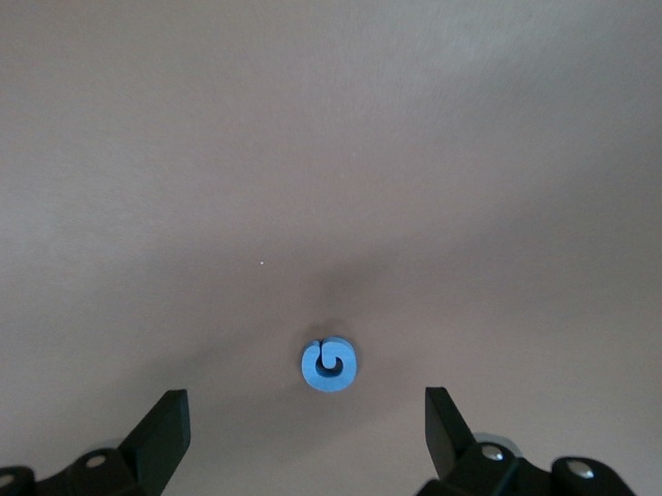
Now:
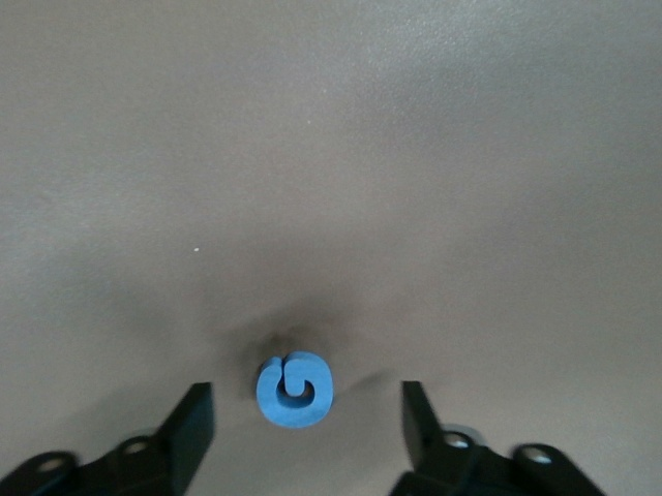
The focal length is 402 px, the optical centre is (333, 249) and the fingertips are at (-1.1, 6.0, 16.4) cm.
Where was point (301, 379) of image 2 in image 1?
[333, 356]
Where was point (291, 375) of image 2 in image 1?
[326, 353]
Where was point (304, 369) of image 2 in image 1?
[336, 349]
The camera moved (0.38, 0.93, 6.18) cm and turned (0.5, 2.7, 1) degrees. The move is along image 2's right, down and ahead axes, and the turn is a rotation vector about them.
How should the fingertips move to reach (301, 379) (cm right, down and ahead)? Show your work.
In image 1: (333, 356)
Lens distortion: small
Corrected for the turn = (333, 356) rotated by (-0.5, -2.7, -1) degrees = (316, 360)
Shift in y = 360 − 379 = -19 px
Pixels from centre = 360 − 249 = 111 px
Depth = (focal length × move down − pixels from centre × move ahead) ÷ shift = (402 × 0.93 − 111 × 6.18) ÷ (-19) = (373.86 − 685.98) ÷ (-19) = -312.12 ÷ (-19) = 16.4 cm
Right of the camera = (x − centre x) × depth ÷ focal length = (301 − 333) × 16.4 ÷ 402 = -1.3 cm
Down from the camera = (y − centre y) × depth ÷ focal length = (379 − 249) × 16.4 ÷ 402 = 5.3 cm
Offset = (right, down, depth) − fingertips = (-1.3, 5.3, 16.4) − (-1.1, 6.0, 16.4) = (-0.2, -0.7, 0.0) cm
If I closed now, would that point be between the fingertips? yes
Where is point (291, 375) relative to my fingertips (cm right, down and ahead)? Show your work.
In image 1: (326, 353)
Lens distortion: small
Corrected for the turn = (326, 353) rotated by (-0.5, -2.7, -1) degrees = (309, 357)
Shift in x = 309 − 291 = 18 px
Pixels from centre = 309 − 333 = -24 px
Depth = (focal length × move right − pixels from centre × move ahead) ÷ shift = (402 × 0.38 − (-24) × 6.18) ÷ 18 = (152.76 − (-148.32)) ÷ 18 = 301.08 ÷ 18 = 16.7 cm
Right of the camera = (x − centre x) × depth ÷ focal length = (291 − 333) × 16.7 ÷ 402 = -1.7 cm
Down from the camera = (y − centre y) × depth ÷ focal length = (375 − 249) × 16.7 ÷ 402 = 5.2 cm
Offset = (right, down, depth) − fingertips = (-1.7, 5.2, 16.7) − (-1.1, 6.0, 16.4) = (-0.6, -0.8, 0.3) cm
If I closed now, would that point be between the fingertips? yes
